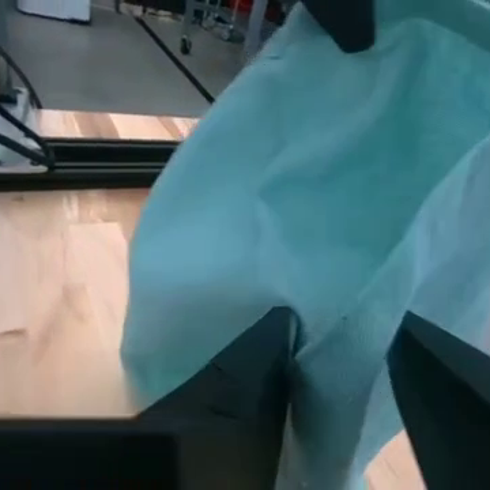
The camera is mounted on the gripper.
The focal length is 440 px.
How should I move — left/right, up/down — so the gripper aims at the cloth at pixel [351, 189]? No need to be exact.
right: 1 cm / up: 2 cm
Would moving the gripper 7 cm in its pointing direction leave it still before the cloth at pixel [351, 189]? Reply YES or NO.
NO
